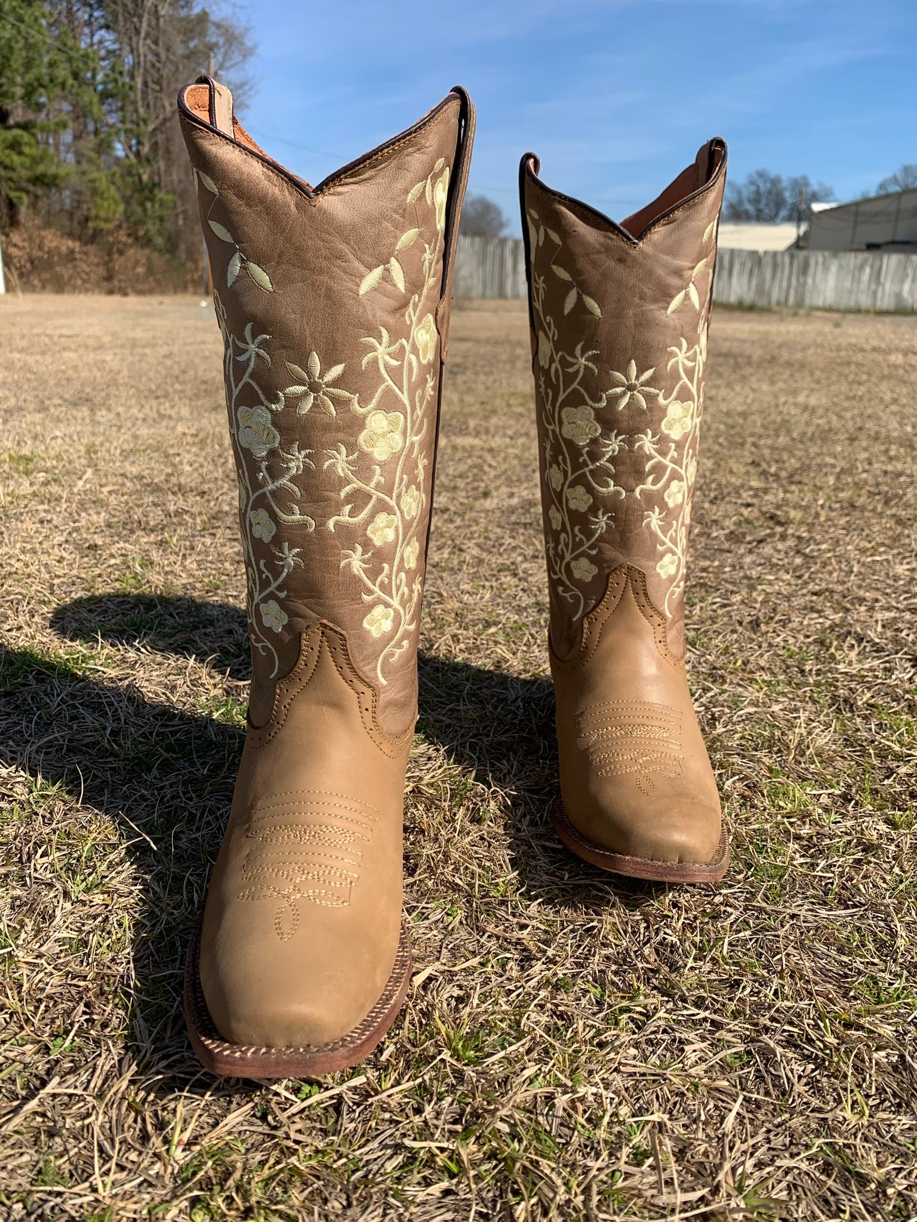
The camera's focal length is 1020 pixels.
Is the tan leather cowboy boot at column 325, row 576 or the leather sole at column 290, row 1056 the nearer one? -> The leather sole
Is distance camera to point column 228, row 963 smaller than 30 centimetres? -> No
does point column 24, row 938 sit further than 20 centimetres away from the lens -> Yes
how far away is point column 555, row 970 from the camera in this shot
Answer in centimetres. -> Around 43.8 centimetres
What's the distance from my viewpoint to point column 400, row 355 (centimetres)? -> Around 45.8 centimetres
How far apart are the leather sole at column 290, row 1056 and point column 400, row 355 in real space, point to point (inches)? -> Around 11.5 inches
